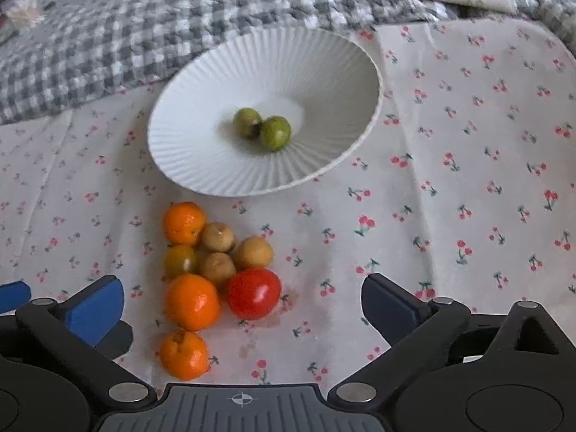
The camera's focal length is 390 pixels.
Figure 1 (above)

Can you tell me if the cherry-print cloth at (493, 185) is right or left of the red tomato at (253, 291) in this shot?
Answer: right
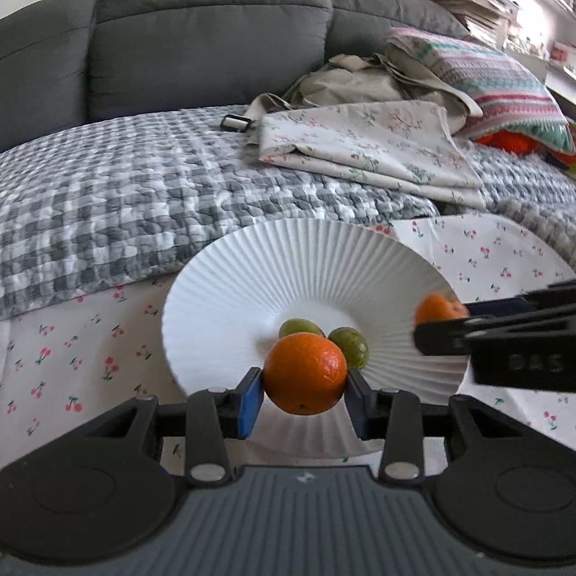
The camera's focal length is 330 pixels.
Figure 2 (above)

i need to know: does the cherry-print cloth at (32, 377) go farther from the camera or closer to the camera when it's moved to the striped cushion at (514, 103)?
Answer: farther
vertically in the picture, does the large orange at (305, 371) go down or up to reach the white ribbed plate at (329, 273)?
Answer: up
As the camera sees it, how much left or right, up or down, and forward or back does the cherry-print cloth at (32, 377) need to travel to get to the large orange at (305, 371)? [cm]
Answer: 22.2 to the right, then 3.6 up, then 6.8 back
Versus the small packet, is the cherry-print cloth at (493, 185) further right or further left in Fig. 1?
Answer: right
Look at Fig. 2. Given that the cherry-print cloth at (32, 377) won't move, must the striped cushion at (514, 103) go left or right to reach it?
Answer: left
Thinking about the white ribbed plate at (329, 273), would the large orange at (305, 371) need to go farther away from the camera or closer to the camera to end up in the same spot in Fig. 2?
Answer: farther
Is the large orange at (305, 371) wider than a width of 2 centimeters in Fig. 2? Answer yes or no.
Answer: yes
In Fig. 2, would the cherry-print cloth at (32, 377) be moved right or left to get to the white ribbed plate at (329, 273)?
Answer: right
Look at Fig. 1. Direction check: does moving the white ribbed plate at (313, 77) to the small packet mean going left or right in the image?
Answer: left
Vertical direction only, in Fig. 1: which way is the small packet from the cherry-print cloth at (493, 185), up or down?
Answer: up
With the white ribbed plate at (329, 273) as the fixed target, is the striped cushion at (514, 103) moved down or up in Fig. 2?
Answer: down
